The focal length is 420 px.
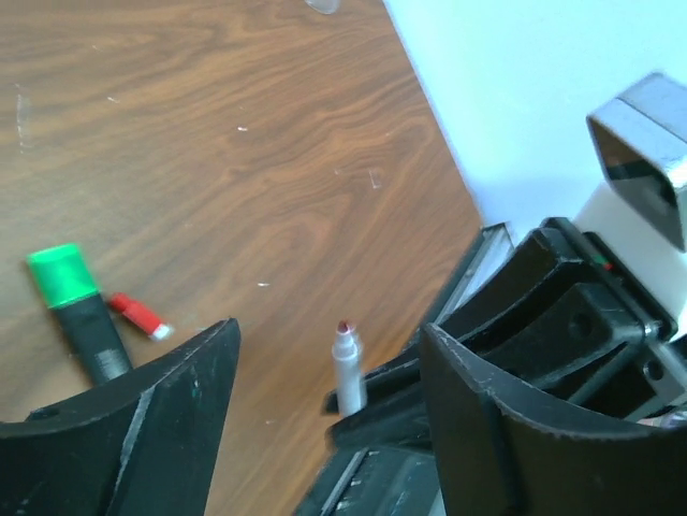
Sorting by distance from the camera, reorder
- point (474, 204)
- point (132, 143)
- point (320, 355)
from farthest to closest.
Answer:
1. point (474, 204)
2. point (320, 355)
3. point (132, 143)

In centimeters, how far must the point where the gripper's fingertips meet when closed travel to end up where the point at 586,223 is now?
11.1

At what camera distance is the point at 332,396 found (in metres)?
0.182

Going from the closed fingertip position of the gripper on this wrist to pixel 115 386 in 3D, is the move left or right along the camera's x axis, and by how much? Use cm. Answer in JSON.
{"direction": "left", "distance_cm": 4.1}

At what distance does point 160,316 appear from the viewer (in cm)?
28.9

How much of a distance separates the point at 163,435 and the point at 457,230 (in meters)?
0.588

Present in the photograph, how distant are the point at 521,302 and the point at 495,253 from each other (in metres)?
0.581

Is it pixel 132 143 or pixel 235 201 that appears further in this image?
pixel 235 201

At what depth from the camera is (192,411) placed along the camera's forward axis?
0.339ft

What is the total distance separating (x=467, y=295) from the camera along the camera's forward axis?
61.0cm

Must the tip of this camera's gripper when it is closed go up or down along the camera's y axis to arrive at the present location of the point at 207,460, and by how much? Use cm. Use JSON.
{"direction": "down", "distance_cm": 3.1}

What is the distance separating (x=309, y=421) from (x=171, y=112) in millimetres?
279

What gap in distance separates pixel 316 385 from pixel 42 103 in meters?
0.291

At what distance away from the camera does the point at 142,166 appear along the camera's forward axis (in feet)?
0.984

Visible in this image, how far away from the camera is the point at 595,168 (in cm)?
62.3

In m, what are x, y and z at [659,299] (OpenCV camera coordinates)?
(0.104, 0.013, 0.139)

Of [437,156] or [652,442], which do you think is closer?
[652,442]

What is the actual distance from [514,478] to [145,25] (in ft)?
1.267

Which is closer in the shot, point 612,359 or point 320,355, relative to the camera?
point 612,359

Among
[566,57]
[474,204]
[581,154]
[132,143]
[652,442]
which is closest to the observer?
[652,442]

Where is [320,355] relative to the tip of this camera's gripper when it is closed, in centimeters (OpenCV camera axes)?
(-2.0, 6.2, 24.0)

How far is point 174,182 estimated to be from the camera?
0.316m

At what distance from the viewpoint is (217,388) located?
122mm

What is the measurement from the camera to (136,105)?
12.02 inches

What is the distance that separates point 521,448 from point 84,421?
0.066 meters

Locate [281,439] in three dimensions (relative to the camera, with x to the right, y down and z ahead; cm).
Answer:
(-5.6, 14.5, 34.0)

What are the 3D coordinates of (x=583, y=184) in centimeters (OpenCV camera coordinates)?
(36.1, -11.9, 64.3)
